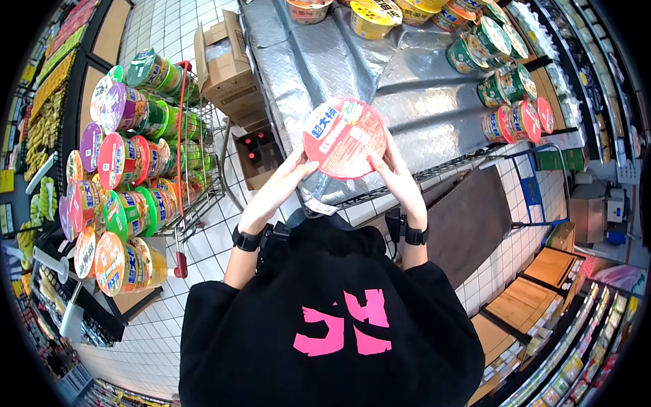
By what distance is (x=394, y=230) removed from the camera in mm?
414

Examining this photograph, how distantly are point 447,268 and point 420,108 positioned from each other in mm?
1334

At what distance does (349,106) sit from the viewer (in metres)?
0.36

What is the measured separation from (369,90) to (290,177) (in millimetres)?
387

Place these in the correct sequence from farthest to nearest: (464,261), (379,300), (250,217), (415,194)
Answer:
1. (464,261)
2. (415,194)
3. (250,217)
4. (379,300)

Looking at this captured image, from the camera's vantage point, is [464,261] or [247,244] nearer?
[247,244]

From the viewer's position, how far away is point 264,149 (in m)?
1.30

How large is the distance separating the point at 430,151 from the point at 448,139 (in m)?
0.09

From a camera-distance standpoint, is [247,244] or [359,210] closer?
[247,244]

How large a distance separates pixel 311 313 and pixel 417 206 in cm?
24.3

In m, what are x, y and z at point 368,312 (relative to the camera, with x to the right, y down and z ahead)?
(0.054, 0.139, 0.247)

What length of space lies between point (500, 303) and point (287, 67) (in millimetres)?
2639

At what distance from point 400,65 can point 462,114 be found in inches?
12.05

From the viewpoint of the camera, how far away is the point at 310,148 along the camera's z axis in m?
0.37

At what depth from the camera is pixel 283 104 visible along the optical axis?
573 mm

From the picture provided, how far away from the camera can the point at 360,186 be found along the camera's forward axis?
24.35 inches

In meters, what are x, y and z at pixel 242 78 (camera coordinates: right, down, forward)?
(-0.305, -0.454, 0.652)

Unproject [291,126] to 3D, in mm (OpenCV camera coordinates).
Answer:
(-95, -217, 574)

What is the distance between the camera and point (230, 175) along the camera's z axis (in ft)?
4.78

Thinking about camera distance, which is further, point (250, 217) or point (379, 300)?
point (250, 217)

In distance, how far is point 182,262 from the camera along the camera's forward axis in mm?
495

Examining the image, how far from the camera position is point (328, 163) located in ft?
1.20

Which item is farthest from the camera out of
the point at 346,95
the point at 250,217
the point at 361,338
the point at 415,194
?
the point at 346,95
